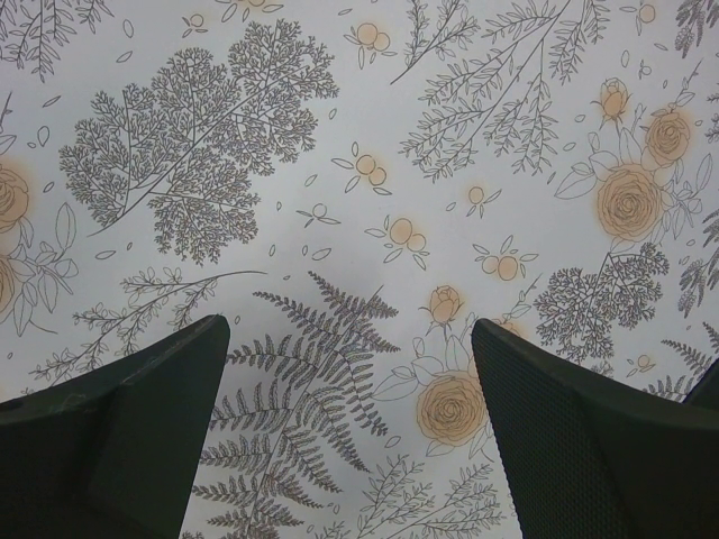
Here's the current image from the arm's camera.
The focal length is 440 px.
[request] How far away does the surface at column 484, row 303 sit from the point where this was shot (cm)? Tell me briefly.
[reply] Looking through the camera, the surface at column 484, row 303 is about 23.0 centimeters away.
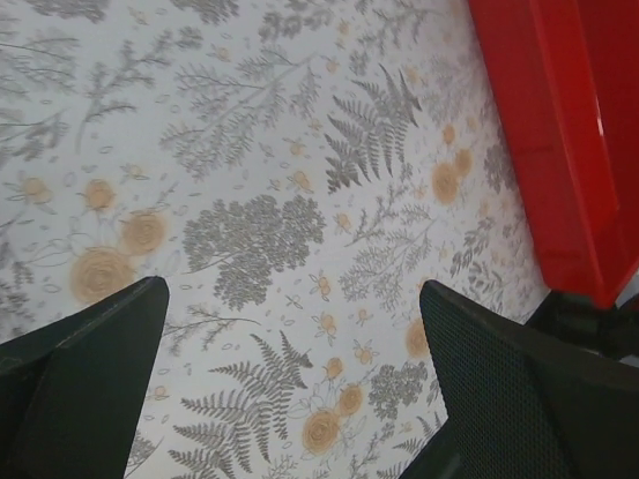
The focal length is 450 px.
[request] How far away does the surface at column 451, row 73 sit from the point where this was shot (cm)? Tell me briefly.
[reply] Looking through the camera, the surface at column 451, row 73 is about 51.3 centimeters away.
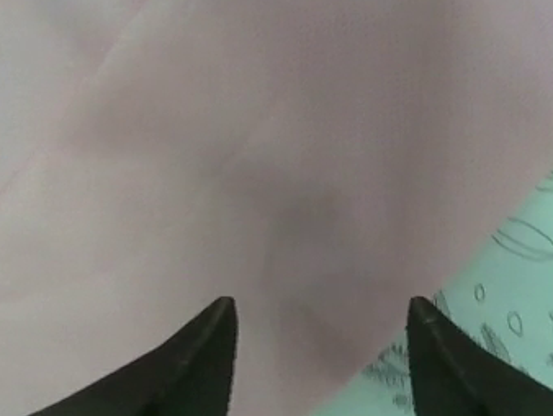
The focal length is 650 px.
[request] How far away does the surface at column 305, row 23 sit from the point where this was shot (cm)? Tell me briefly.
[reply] Looking through the camera, the surface at column 305, row 23 is about 15.6 centimeters away.
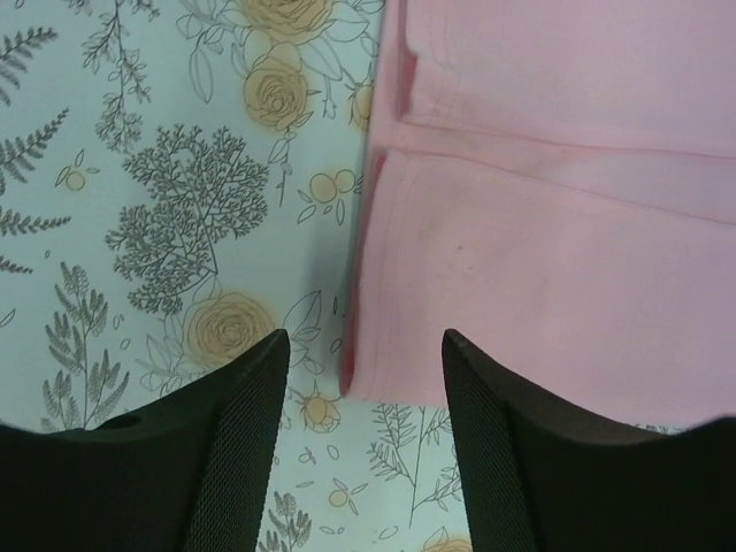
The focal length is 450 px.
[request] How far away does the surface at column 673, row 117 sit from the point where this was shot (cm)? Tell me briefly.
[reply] Looking through the camera, the surface at column 673, row 117 is about 20.6 centimeters away.
